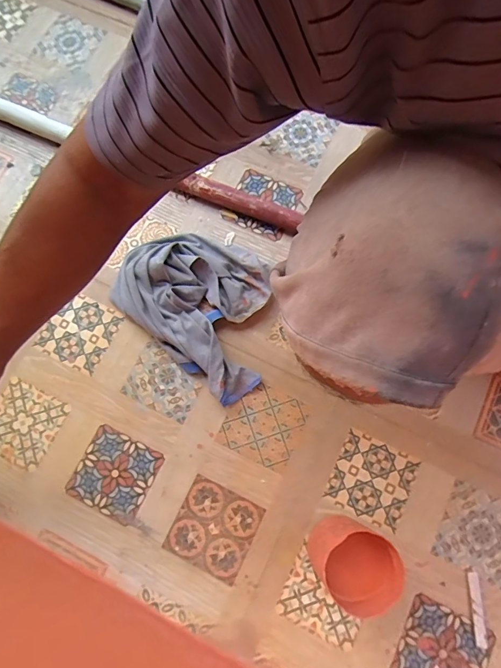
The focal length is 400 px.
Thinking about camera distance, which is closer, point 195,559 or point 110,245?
point 110,245

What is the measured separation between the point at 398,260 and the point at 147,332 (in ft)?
1.630

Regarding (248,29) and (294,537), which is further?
(294,537)

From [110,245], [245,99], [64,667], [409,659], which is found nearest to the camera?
[245,99]

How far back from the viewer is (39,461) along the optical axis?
1.874 feet

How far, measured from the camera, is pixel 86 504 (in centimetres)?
55.9

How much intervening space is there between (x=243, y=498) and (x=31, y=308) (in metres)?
0.382

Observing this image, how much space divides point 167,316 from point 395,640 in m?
0.541

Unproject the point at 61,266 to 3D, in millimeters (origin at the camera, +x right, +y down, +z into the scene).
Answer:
(-180, -63, 374)

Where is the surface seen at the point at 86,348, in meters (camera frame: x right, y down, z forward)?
(-0.261, 0.024, 0.624)

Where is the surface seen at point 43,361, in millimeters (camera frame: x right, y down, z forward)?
(-327, 45, 614)

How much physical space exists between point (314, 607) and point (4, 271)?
21.92 inches

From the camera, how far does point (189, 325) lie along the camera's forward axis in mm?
608

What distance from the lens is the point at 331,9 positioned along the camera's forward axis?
7.49 inches

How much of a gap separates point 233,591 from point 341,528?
189 mm

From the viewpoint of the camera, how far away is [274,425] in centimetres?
60.4

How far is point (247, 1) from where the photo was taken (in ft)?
0.670

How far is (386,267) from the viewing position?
201 mm

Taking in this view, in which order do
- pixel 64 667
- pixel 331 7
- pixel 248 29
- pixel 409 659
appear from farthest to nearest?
pixel 409 659 > pixel 64 667 > pixel 248 29 > pixel 331 7

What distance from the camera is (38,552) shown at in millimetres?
535

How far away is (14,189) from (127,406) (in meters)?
0.441

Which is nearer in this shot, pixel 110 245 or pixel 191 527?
pixel 110 245

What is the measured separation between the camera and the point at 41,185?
34.1cm
